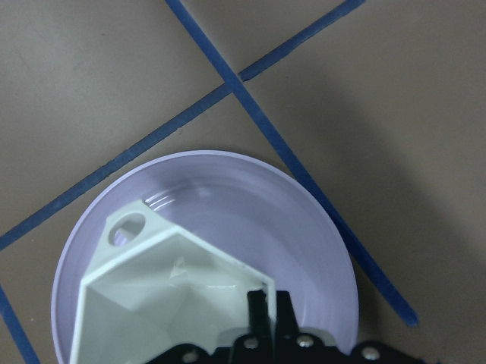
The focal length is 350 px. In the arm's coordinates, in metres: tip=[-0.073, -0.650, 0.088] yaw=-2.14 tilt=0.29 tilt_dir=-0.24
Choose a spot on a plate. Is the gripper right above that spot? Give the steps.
Plate: at (240, 204)
Where the gripper would land: (274, 286)
Error right in the image ≈ -0.023 m
Error up in the image ≈ 0.058 m
Image right, in the arm's axes = (cos(yaw), sin(yaw)) = (cos(-2.14), sin(-2.14)) = (-0.539, -0.842)
Image up, in the arm's axes = (-sin(yaw), cos(yaw)) = (0.842, -0.539)
Move = error right × image right + error up × image up = -0.023 × (-0.539, -0.842) + 0.058 × (0.842, -0.539) = (0.061, -0.012) m
New position = tip + move = (-0.073, -0.650) + (0.061, -0.012) = (-0.012, -0.662) m
Length of the move = √(0.061² + (-0.012)²) = 0.062 m
Lined up (within 0.02 m)? 0.062 ≥ 0.02, so no
